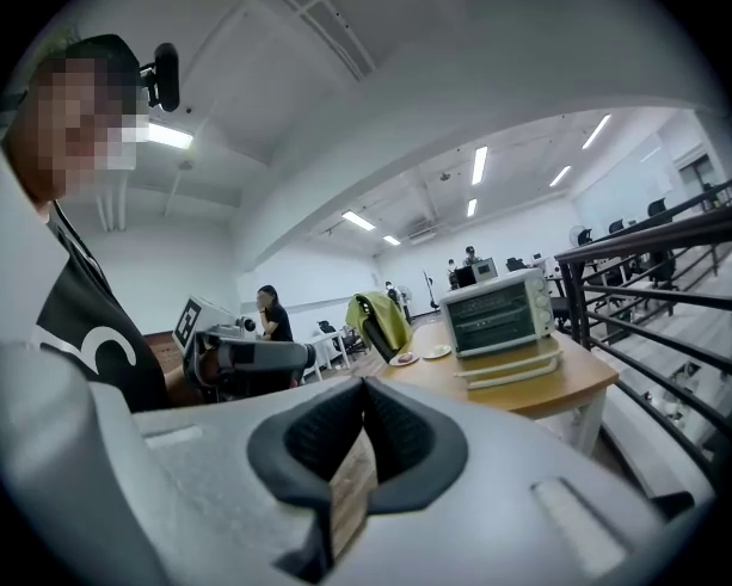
- the oven near (x=494, y=315) to the spot at pixel (x=343, y=133) straight line: 2.06 metres
- depth of the oven near (x=494, y=315): 0.62 metres
- the spot at pixel (x=510, y=279) observed depth: 0.56 metres
- sensor-to-spot at pixel (x=436, y=332) distance: 1.19 metres
- the spot at pixel (x=227, y=264) depth value: 2.48 metres
- depth to the spot at pixel (x=343, y=133): 1.47 metres
- the spot at pixel (x=376, y=304) depth estimate: 1.20 metres
